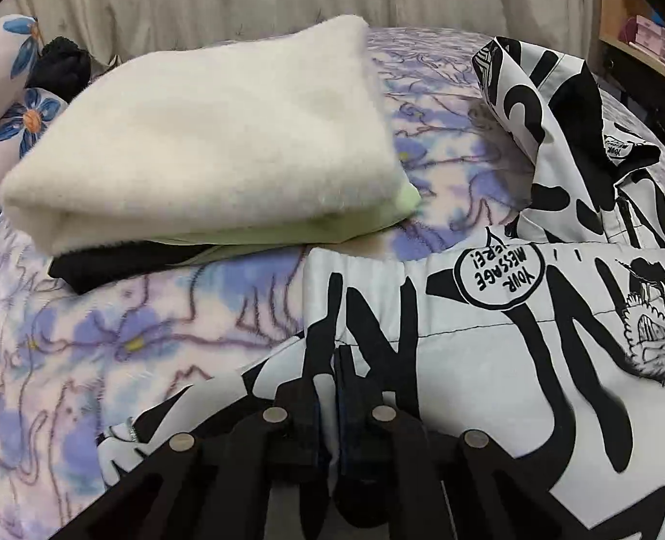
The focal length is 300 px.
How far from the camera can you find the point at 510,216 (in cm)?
17.7

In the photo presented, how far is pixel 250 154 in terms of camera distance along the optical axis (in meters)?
0.12

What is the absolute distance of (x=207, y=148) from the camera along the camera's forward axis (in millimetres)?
128

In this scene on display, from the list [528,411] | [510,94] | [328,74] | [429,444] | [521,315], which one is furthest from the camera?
[510,94]

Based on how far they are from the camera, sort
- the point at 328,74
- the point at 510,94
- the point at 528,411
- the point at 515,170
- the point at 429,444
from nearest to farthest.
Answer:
1. the point at 429,444
2. the point at 528,411
3. the point at 328,74
4. the point at 510,94
5. the point at 515,170

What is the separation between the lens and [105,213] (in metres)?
0.12

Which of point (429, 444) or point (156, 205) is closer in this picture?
point (429, 444)

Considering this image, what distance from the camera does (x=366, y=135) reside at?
0.12 meters

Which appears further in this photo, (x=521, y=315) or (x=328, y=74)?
(x=328, y=74)

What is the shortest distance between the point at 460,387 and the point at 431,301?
4.0 cm

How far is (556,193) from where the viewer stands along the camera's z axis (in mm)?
139

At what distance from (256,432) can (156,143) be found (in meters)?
0.15

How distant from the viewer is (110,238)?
13.8 centimetres

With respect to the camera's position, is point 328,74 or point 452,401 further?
point 328,74

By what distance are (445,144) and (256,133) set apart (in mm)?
175

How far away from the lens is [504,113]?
0.19 metres

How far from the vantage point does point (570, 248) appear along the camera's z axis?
0.423 feet

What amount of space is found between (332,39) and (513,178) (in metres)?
0.18

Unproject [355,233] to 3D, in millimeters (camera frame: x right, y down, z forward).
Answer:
(13, -20, 159)

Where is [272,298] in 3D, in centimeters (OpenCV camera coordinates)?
(-2.9, 1.4, 14.4)

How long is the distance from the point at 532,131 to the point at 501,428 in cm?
18.2

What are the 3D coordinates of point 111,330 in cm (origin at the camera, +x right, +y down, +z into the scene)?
(-12.9, 3.4, 13.7)

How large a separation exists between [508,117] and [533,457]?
0.741 ft
